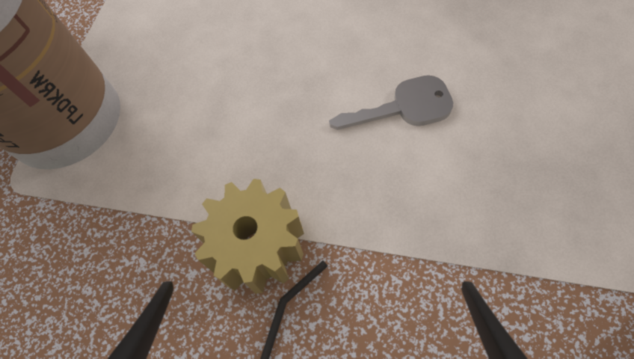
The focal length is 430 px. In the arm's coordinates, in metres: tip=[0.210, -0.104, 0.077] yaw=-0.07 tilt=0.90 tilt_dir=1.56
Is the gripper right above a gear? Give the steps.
Gear: pixel (243, 224)
Spot straight below the gripper: (326, 311)
Offset right in the picture ≈ -0.032 m
Offset up in the picture ≈ 0.031 m
Picture right, in the arm's axes = (cos(yaw), sin(yaw)) = (cos(-0.07), sin(-0.07)) = (0.998, -0.070)
Picture up, in the arm's axes = (-sin(yaw), cos(yaw)) = (0.070, 0.998)
Move = offset right * picture right + offset up * picture up = -0.032 * (0.998, -0.070) + 0.031 * (0.070, 0.998) = (-0.030, 0.033) m
New position = tip + move = (0.210, -0.104) + (-0.030, 0.033) = (0.180, -0.071) m
Length of the move = sqrt((-0.030)^2 + 0.033^2) = 0.045 m
Lined up (within 0.02 m)? 0.045 >= 0.02, so no
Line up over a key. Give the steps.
Key: pixel (406, 104)
Spot straight below the gripper: (326, 311)
Offset right in the picture ≈ 0.039 m
Offset up in the picture ≈ 0.092 m
Picture right, in the arm's axes = (cos(yaw), sin(yaw)) = (cos(-0.07), sin(-0.07)) = (0.998, -0.070)
Picture up, in the arm's axes = (-sin(yaw), cos(yaw)) = (0.070, 0.998)
Move = offset right * picture right + offset up * picture up = 0.039 * (0.998, -0.070) + 0.092 * (0.070, 0.998) = (0.045, 0.089) m
New position = tip + move = (0.210, -0.104) + (0.045, 0.089) = (0.255, -0.015) m
Length of the move = sqrt(0.045^2 + 0.089^2) = 0.100 m
Lined up to begin with (within 0.02 m)? 0.100 >= 0.02, so no
